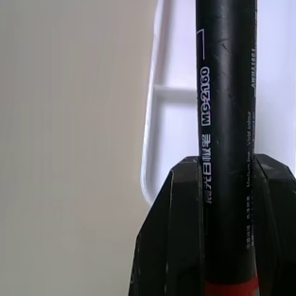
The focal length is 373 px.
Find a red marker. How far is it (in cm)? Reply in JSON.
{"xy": [226, 111], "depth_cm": 10.6}
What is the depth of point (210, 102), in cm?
10.7
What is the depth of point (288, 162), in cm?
19.2
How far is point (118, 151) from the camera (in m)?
0.194
